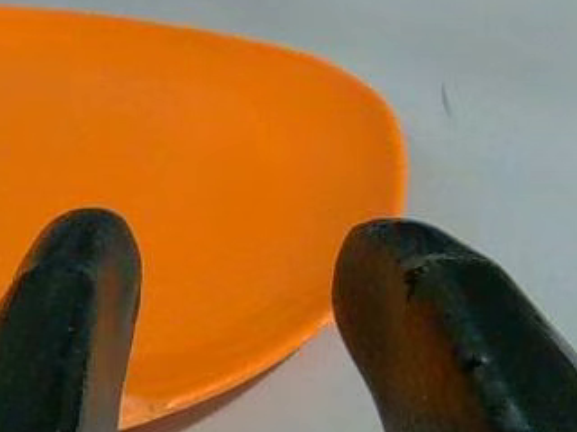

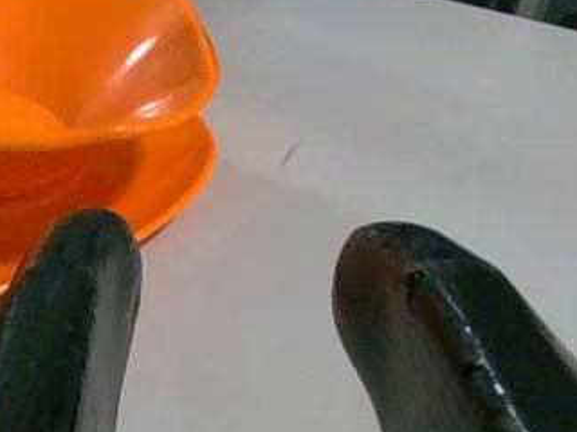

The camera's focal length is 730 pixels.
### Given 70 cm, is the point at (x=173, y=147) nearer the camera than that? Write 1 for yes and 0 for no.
1

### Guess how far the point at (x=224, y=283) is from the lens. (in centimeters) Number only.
24

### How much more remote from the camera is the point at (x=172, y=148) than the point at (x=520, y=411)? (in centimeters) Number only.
24

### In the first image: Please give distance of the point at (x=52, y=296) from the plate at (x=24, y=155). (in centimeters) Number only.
17

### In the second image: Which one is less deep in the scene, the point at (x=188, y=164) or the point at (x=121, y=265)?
point at (x=121, y=265)

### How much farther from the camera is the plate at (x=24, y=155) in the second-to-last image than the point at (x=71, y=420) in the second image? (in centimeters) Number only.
17

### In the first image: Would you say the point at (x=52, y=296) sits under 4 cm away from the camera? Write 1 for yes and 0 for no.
0

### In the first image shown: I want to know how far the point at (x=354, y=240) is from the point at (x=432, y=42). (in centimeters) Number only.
30

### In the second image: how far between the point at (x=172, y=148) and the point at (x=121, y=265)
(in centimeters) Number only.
22

